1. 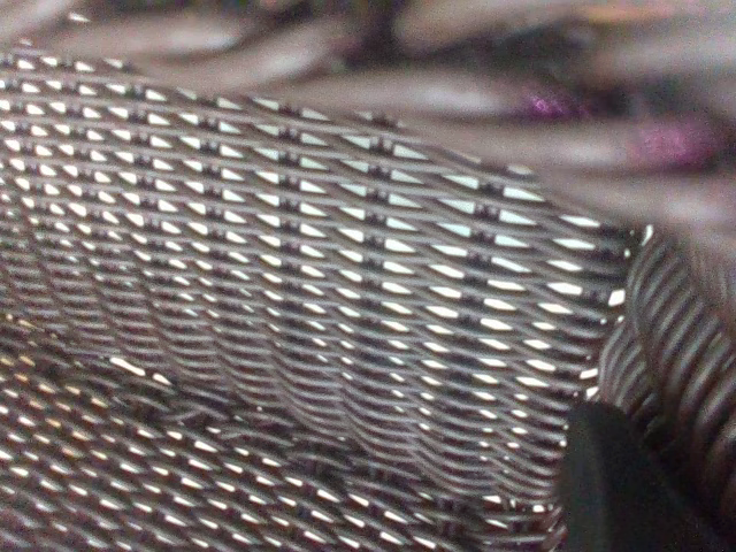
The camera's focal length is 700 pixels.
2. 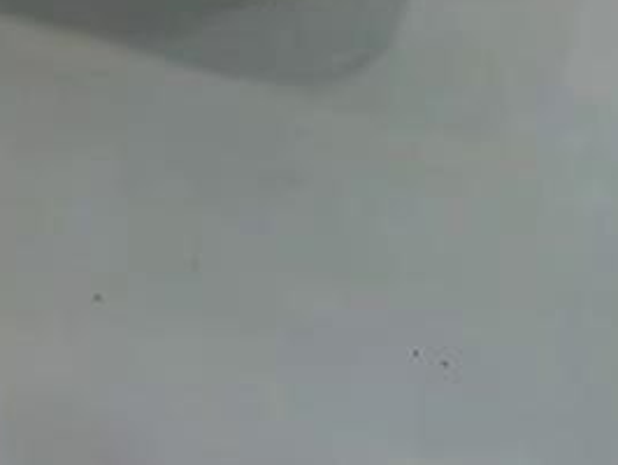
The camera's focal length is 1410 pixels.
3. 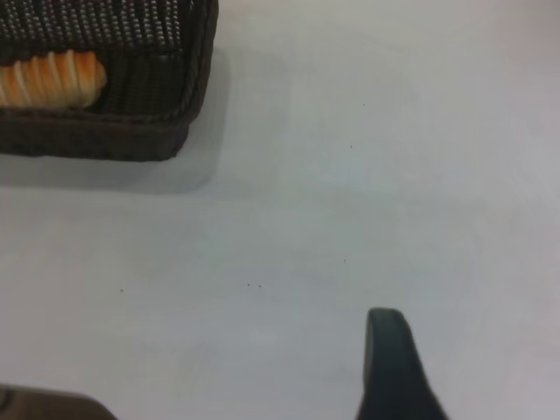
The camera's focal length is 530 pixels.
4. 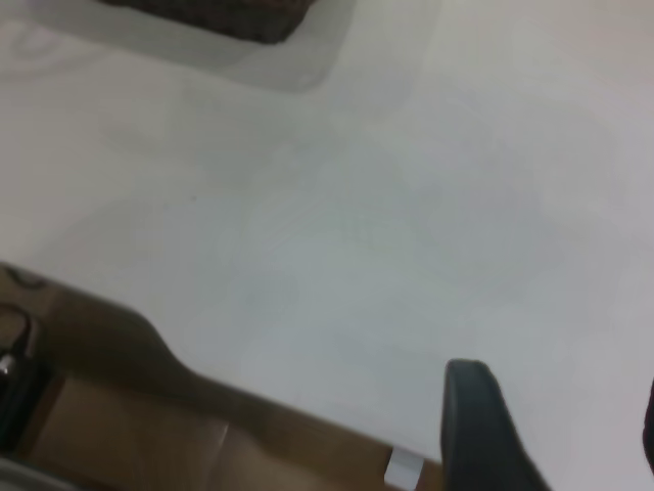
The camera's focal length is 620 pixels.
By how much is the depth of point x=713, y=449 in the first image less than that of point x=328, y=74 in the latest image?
14.5in
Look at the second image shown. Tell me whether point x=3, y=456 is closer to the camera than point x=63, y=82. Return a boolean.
True
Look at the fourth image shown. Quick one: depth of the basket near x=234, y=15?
16.9in
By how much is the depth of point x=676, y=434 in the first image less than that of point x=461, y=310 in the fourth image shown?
12.0in
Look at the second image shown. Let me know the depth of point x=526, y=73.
20.5in
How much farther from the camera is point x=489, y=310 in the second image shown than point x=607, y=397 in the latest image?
2.5in
